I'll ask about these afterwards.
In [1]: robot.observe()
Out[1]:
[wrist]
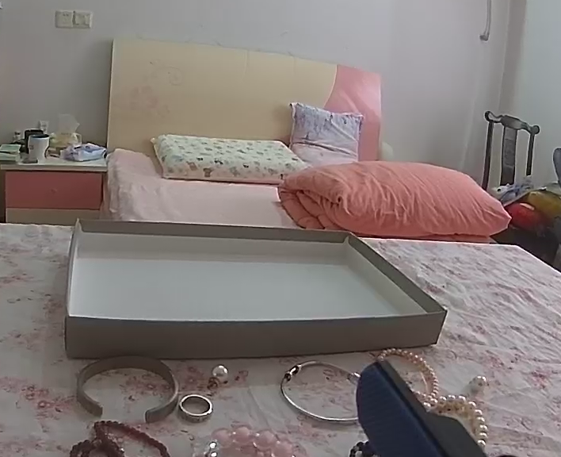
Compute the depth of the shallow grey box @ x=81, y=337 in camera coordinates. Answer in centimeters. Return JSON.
{"result_cm": 31.6}

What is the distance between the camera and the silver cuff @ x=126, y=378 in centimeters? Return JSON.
{"result_cm": 31.6}

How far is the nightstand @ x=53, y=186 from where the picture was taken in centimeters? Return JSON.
{"result_cm": 195.4}

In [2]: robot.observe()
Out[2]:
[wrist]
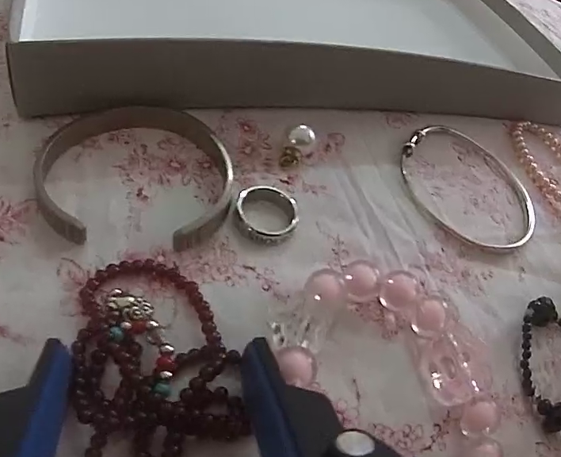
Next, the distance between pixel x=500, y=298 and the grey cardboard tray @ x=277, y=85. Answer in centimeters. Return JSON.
{"result_cm": 12.3}

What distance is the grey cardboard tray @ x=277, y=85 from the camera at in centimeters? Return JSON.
{"result_cm": 19.5}

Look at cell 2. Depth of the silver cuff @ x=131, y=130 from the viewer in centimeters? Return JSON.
{"result_cm": 17.9}

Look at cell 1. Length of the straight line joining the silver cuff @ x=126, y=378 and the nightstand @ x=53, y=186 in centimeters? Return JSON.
{"result_cm": 188.1}

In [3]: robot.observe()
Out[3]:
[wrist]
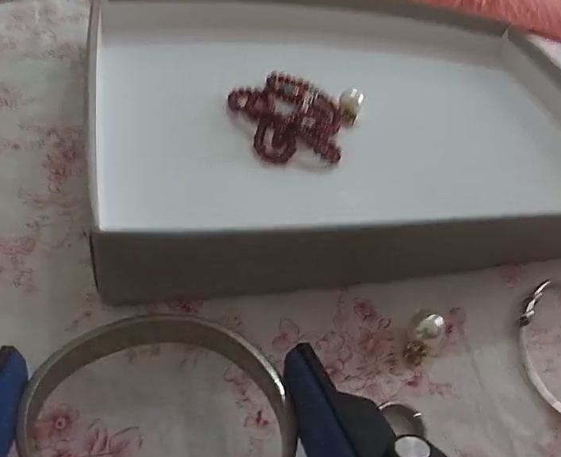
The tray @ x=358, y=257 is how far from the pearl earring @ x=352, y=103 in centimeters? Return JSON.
{"result_cm": 11.3}

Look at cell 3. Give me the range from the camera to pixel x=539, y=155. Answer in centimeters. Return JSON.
{"result_cm": 27.9}

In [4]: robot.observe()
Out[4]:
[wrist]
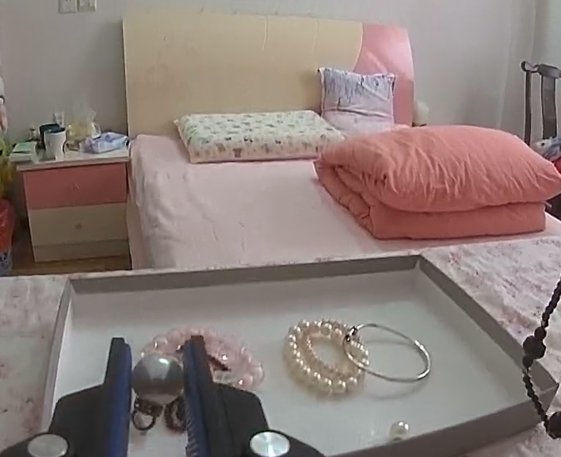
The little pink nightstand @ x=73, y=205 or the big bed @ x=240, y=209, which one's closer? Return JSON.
{"result": "big bed"}

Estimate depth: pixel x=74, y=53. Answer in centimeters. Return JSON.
{"result_cm": 199.2}

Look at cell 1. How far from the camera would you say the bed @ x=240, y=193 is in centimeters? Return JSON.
{"result_cm": 192.7}

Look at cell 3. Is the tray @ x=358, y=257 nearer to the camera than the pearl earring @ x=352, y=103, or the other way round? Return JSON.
{"result": "tray"}

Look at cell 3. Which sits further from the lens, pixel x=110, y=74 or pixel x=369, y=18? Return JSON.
{"result": "pixel x=369, y=18"}

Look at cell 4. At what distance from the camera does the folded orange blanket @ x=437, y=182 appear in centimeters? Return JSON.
{"result_cm": 129.4}

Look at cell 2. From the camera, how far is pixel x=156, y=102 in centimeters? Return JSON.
{"result_cm": 18.3}

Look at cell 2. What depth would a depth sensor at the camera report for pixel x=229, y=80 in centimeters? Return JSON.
{"result_cm": 18.5}

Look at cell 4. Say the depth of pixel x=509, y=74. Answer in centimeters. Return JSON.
{"result_cm": 288.6}

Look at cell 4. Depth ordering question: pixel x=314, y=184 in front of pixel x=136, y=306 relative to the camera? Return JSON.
{"result": false}

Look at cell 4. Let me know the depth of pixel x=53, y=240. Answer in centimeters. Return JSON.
{"result_cm": 191.6}

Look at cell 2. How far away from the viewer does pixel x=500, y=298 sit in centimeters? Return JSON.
{"result_cm": 17.7}

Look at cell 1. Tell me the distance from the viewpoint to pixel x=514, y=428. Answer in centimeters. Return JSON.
{"result_cm": 33.3}

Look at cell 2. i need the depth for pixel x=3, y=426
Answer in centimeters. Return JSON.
{"result_cm": 7.1}

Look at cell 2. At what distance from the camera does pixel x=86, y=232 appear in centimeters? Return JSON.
{"result_cm": 14.1}

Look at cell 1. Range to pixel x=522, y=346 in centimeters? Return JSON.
{"result_cm": 47.0}

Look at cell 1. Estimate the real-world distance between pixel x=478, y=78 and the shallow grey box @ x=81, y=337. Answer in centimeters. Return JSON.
{"result_cm": 338.4}

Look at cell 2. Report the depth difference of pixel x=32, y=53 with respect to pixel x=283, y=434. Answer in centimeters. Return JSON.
{"result_cm": 6.4}

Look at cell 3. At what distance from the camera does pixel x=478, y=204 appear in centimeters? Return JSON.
{"result_cm": 23.0}

